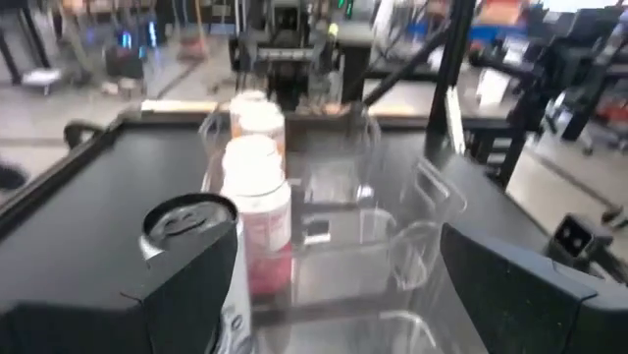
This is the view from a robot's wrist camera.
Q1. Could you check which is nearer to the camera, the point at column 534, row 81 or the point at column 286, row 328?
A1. The point at column 286, row 328.

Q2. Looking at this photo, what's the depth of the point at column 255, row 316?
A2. 32.3 cm.

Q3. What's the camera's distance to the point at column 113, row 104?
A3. 332.0 cm.

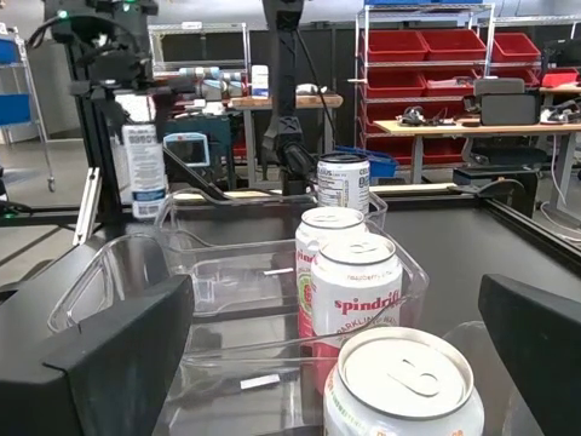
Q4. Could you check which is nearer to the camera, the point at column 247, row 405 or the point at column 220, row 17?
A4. The point at column 247, row 405.

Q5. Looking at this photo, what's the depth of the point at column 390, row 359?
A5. 17.3 cm.

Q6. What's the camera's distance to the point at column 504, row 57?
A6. 287.8 cm.

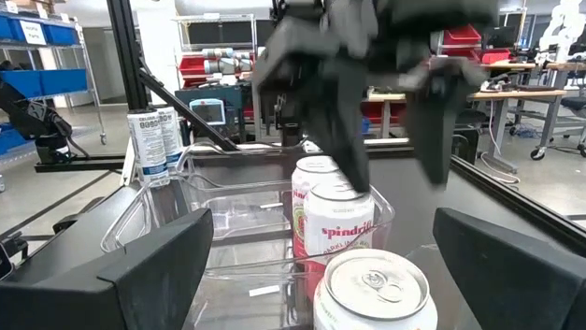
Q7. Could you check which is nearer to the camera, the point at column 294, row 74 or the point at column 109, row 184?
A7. The point at column 294, row 74.

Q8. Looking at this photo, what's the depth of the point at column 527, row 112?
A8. 300.1 cm.

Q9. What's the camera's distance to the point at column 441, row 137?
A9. 22.2 cm.

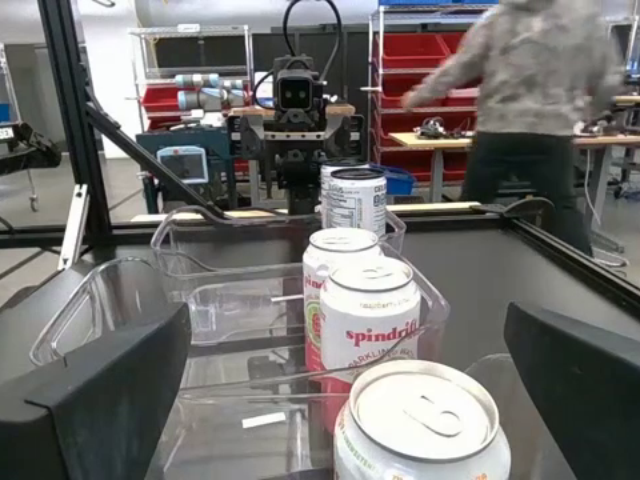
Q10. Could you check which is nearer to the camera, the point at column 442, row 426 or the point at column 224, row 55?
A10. The point at column 442, row 426.

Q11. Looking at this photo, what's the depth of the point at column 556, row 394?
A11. 8.8 cm.

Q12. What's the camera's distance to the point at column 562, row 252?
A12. 64.3 cm.

